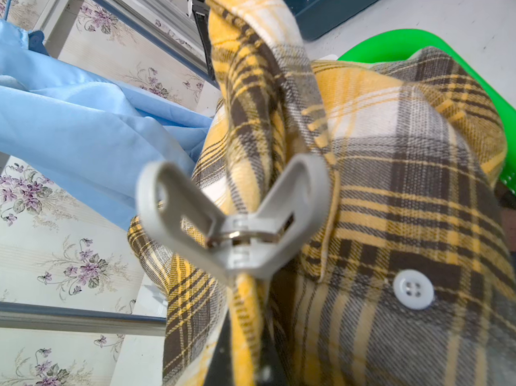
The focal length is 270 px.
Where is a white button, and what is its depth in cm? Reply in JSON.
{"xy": [413, 288], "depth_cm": 10.2}
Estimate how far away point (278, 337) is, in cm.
11.7
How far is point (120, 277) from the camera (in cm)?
65.1
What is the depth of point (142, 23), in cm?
38.6
